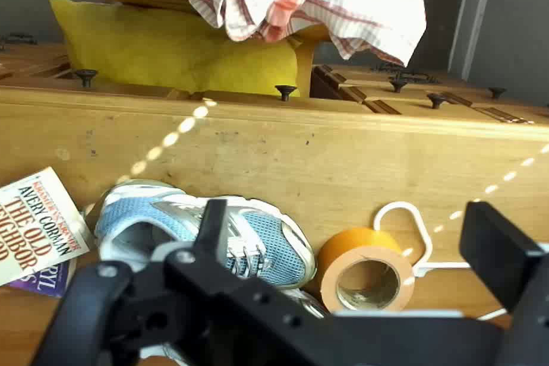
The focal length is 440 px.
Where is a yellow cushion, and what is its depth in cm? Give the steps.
Location: (150, 47)
Opposite edges: (65, 36), (296, 66)
Size in the image = √((296 − 65)² + (66 − 36)²) = 233 px
Actual size ≈ 38.9 cm
Distance from the camera = focal length × actual size ÷ size in the image = 440 × 38.9 ÷ 233 = 73.5 cm
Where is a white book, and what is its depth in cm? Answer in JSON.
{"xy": [12, 232], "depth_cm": 50.0}
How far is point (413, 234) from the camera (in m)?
0.577
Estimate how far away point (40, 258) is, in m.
0.510
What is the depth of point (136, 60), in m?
0.714
